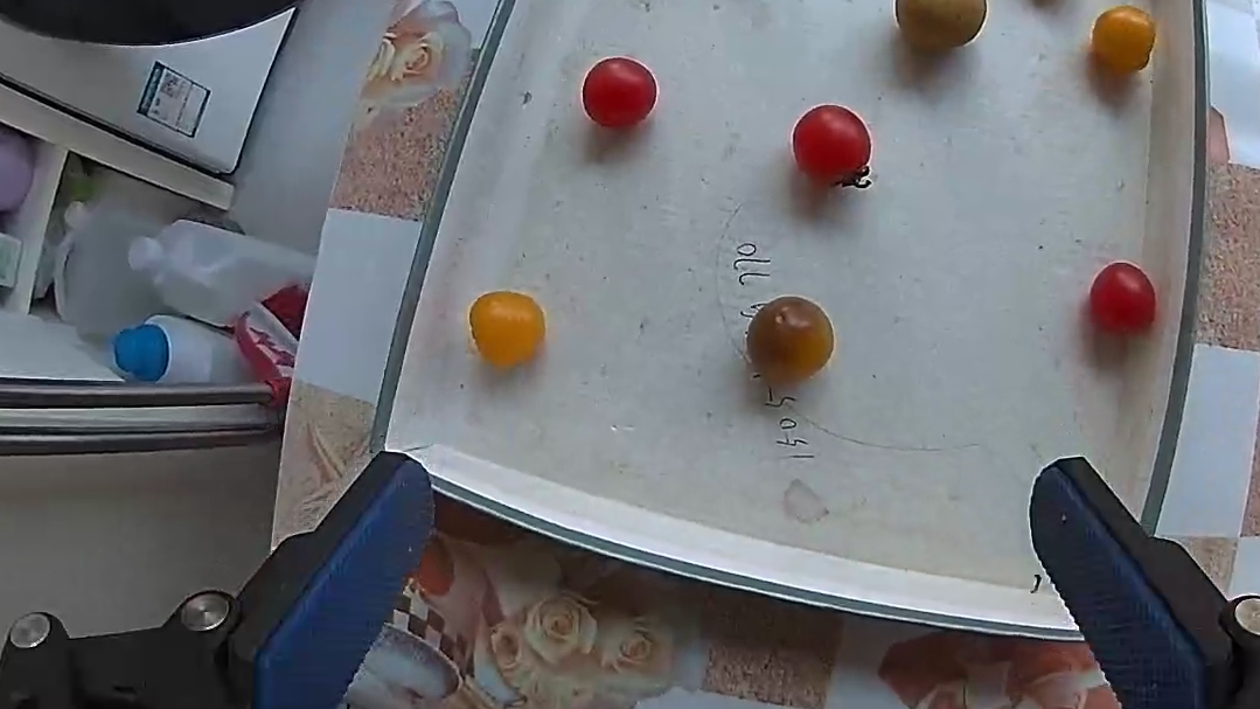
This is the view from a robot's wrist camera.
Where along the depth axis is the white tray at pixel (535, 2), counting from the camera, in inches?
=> approx. 8.5 in
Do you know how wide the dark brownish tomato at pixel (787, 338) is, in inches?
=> approx. 0.9 in
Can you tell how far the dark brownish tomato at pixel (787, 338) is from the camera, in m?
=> approx. 0.186 m
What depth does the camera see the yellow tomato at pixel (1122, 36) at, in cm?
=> approx. 19.5 cm
